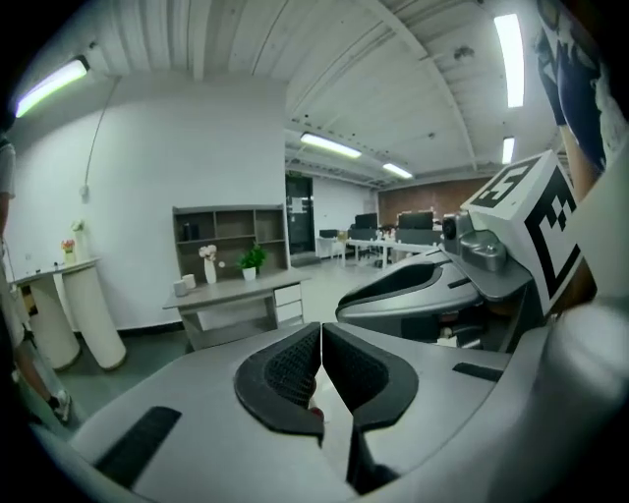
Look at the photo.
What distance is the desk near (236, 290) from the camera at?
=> Around 2.9 feet.
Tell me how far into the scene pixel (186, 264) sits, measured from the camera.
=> Around 3.2 feet.
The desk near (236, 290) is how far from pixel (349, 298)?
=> Around 3.2 feet.
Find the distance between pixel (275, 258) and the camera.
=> Around 4.5 feet.
